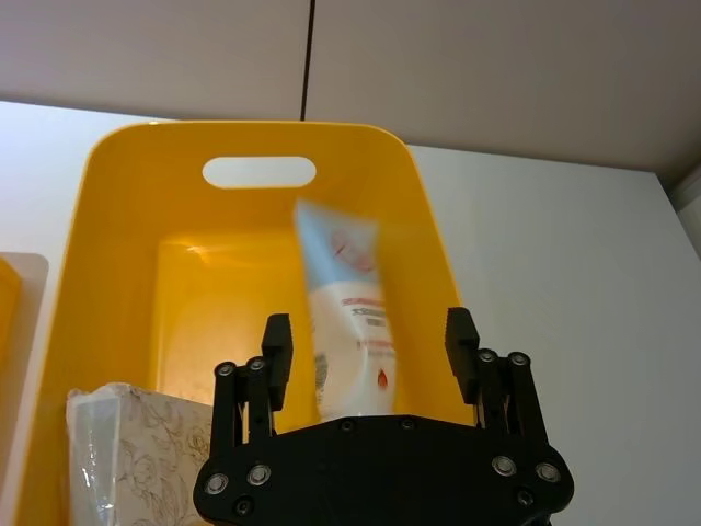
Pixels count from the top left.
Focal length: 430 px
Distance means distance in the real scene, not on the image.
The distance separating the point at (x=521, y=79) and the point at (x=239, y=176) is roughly 0.285 m.
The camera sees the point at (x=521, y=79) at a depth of 0.411 m.
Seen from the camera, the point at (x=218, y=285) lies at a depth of 0.342 m.
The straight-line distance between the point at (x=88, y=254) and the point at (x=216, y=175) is 0.177 m.
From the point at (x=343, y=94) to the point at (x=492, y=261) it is 0.218 m.
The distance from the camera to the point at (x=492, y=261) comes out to 0.417 m.
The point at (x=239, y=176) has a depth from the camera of 0.397 m.
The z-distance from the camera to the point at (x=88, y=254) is 0.232 m.
